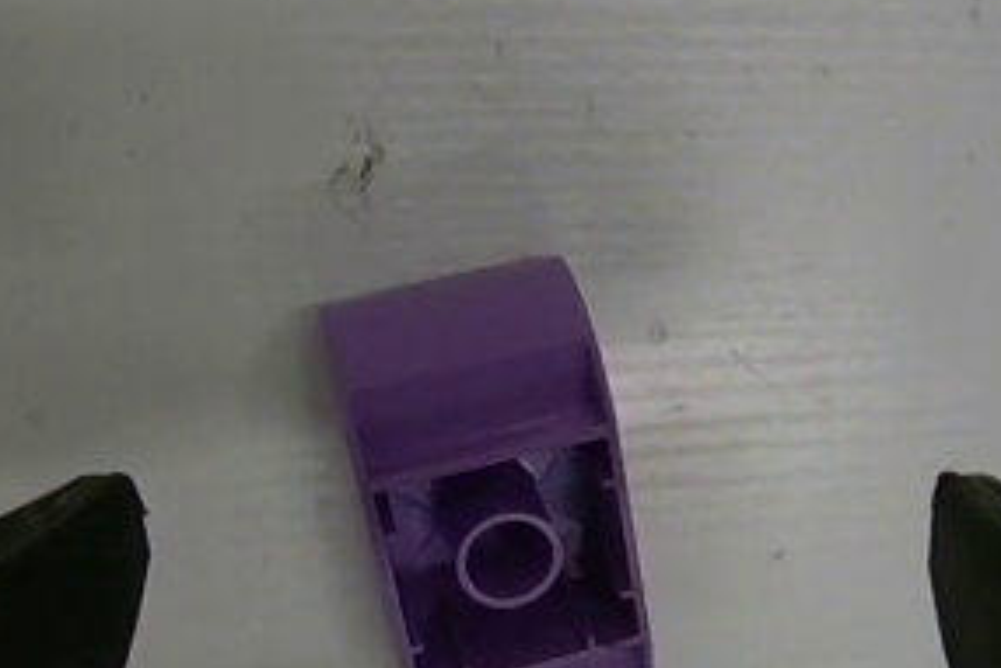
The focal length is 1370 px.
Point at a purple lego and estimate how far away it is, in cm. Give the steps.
Pixel: (474, 389)
Edges: (368, 526), (620, 465)
Apparent span = sqrt((620 - 368)**2 + (526 - 465)**2) = 259 px
Actual span ~ 3.1 cm
Depth = focal length * actual span / apparent span = 1370 * 3.1 / 259 = 16.4 cm
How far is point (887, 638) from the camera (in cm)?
21.3
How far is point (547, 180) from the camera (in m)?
0.175
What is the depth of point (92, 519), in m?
0.139
